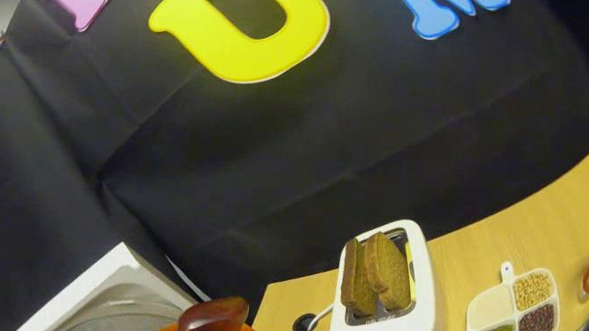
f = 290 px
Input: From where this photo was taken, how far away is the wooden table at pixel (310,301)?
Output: Roughly 56.4 cm.
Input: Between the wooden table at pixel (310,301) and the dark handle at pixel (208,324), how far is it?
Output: About 55.8 cm apart.
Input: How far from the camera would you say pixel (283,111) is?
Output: I'd say 55.2 cm.
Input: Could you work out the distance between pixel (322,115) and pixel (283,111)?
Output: They're about 7.6 cm apart.
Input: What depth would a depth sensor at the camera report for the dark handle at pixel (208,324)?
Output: Close to 8.1 cm.
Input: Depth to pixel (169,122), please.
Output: 56.8 cm or so.
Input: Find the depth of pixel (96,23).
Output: Its depth is about 47.5 cm.
